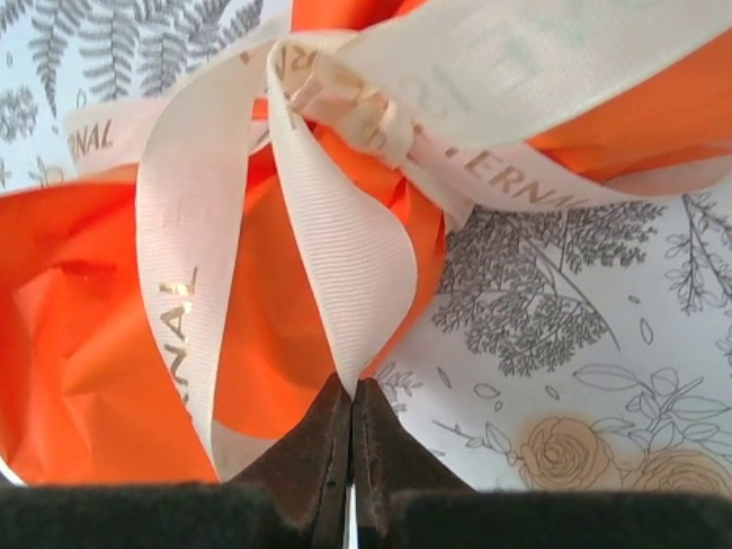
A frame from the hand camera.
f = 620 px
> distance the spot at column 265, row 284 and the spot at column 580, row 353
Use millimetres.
114
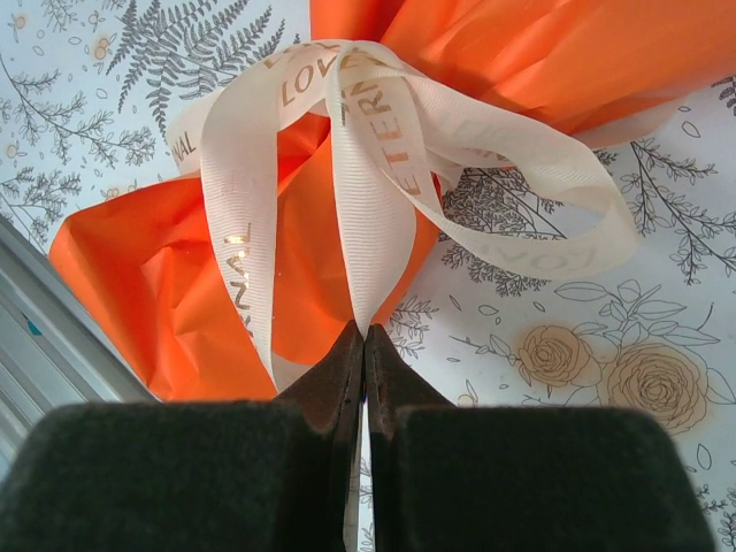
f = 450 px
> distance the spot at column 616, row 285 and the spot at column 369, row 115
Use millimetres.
132
